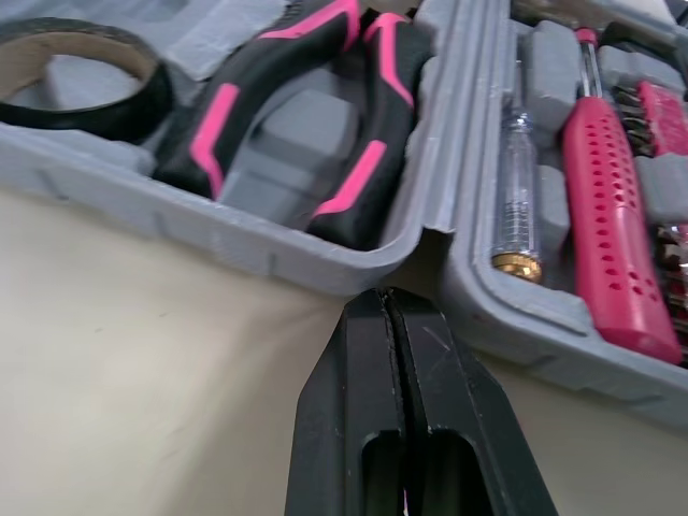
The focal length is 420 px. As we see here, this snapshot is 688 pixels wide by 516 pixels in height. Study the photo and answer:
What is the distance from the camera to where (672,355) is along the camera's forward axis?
0.299 ft

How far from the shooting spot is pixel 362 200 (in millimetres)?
94

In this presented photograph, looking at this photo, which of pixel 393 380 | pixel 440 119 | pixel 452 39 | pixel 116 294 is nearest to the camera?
pixel 393 380

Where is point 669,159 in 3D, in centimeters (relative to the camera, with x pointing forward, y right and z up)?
(13.3, 10.3, 3.1)

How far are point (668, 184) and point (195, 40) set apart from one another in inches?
5.74

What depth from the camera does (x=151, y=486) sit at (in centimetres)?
7.6

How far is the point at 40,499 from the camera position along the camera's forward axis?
72 mm

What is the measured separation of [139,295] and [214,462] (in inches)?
1.55

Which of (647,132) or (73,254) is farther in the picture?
(647,132)

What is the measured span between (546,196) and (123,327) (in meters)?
0.114

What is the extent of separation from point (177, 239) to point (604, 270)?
0.328 feet

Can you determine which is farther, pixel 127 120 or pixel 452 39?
pixel 452 39

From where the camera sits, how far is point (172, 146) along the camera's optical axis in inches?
3.76

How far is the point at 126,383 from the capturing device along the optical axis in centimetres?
8.4

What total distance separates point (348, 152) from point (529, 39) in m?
0.105

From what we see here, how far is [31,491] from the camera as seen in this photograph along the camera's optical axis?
0.072 meters

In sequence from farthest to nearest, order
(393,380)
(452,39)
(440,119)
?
(452,39) > (440,119) > (393,380)

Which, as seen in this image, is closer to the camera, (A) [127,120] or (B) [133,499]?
(B) [133,499]

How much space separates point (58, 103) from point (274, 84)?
53 mm

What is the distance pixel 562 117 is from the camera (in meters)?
0.142

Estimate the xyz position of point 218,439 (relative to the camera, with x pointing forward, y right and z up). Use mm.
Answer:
(83, -25, -35)

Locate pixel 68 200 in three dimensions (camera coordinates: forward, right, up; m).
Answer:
(0.101, -0.066, 0.014)

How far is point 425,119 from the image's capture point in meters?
0.117
